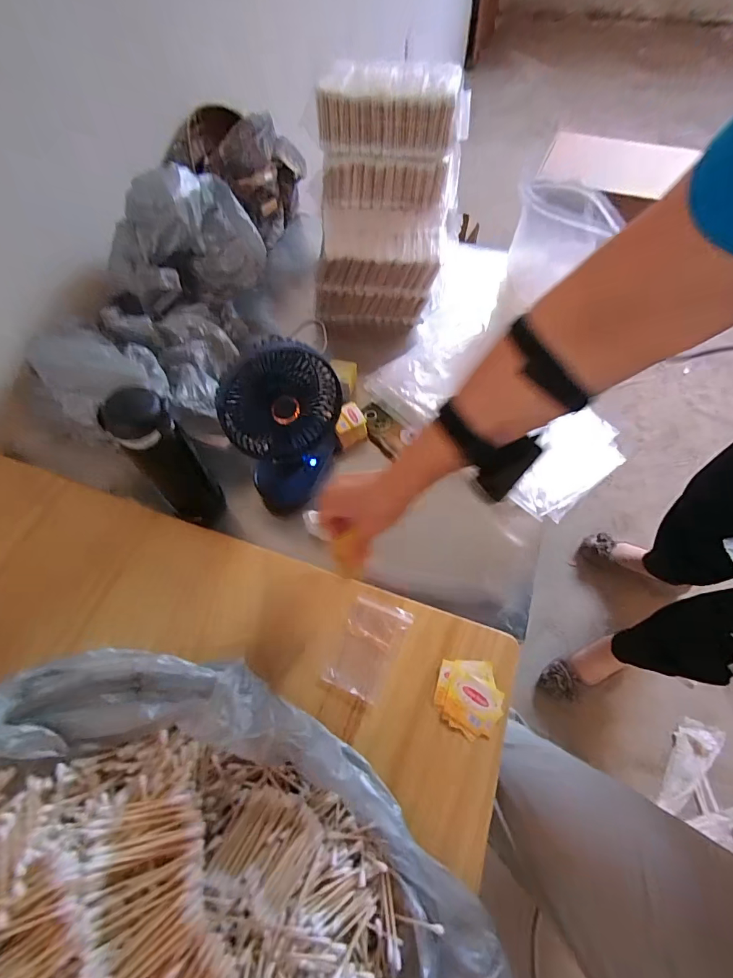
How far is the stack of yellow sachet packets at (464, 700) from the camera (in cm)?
42.7
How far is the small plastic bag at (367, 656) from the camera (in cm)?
45.2
